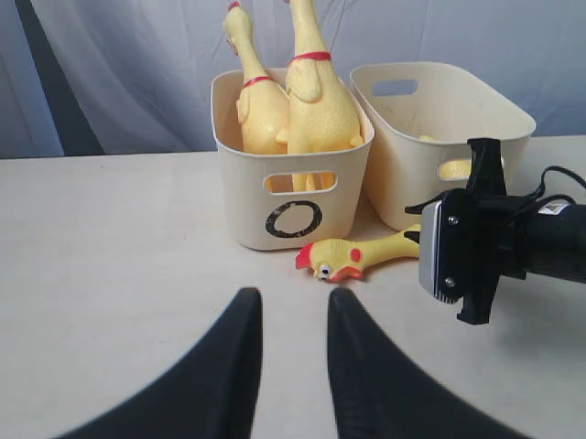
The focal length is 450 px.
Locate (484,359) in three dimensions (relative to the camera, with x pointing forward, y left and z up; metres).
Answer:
(0.433, -0.184, -0.153)

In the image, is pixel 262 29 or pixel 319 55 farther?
pixel 262 29

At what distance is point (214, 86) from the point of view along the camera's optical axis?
60.1 cm

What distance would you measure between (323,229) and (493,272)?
222 mm

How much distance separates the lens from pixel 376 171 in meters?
0.569

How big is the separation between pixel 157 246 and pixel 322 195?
214 millimetres

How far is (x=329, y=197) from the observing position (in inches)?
19.59

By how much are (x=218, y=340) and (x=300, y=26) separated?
0.504m

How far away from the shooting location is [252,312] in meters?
0.100

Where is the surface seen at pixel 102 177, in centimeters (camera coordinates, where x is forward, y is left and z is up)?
(66.7, 27.9, 3.1)

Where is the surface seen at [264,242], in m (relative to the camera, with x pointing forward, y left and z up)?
(0.532, 0.033, -0.052)

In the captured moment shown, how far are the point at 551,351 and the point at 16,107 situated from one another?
1.110 metres

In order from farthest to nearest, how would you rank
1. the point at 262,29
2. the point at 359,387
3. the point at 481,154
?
the point at 262,29 → the point at 481,154 → the point at 359,387

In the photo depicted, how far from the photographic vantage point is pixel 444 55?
0.834 metres

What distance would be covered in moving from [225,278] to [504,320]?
0.299m

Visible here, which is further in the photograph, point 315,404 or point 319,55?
point 319,55

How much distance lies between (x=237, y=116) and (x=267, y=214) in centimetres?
17.5

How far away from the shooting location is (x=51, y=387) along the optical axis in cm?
40.0

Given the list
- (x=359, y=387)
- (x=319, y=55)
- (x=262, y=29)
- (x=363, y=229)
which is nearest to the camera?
(x=359, y=387)

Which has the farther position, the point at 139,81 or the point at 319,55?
the point at 139,81

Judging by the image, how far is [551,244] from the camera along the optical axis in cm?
31.0

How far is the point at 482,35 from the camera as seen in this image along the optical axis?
32.11 inches

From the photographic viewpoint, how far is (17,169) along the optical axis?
0.677 meters
